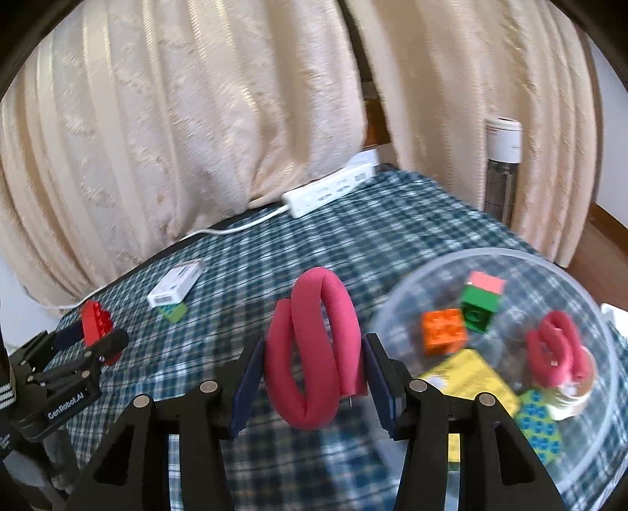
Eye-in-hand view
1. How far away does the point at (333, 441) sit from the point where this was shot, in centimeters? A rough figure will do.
14 centimeters.
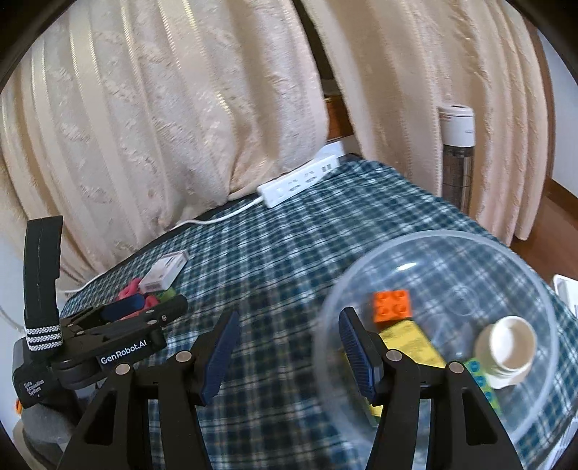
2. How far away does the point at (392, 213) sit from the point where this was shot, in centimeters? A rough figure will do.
30 centimeters.
